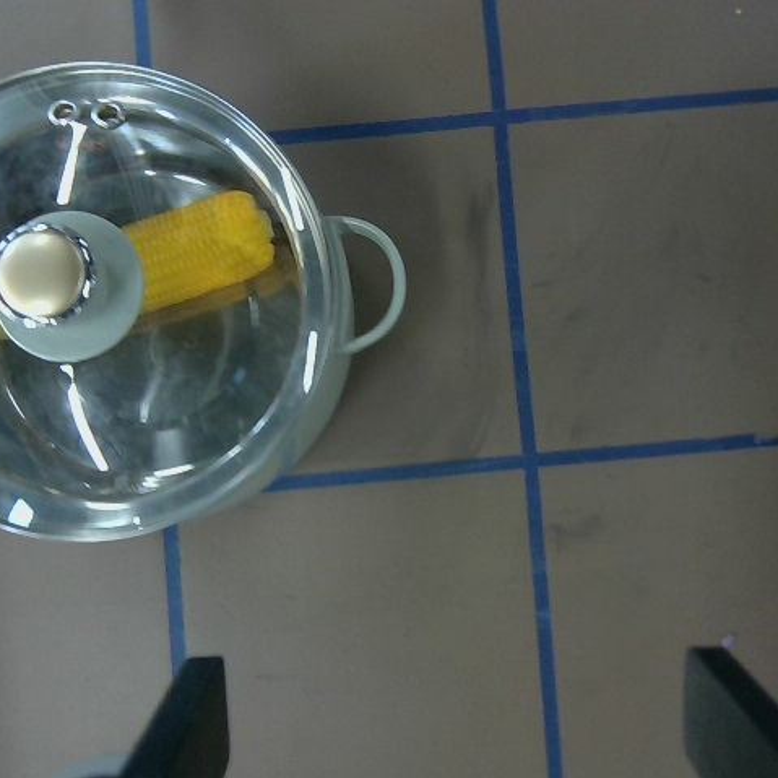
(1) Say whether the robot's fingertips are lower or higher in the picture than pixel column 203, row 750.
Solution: higher
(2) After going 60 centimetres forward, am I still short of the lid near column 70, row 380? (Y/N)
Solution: N
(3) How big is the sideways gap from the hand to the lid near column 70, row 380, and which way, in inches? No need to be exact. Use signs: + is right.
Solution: -8
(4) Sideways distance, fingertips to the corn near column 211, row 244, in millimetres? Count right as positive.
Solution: -113
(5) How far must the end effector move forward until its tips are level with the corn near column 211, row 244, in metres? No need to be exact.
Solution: 0.26
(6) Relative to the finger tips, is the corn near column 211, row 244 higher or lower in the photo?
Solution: higher
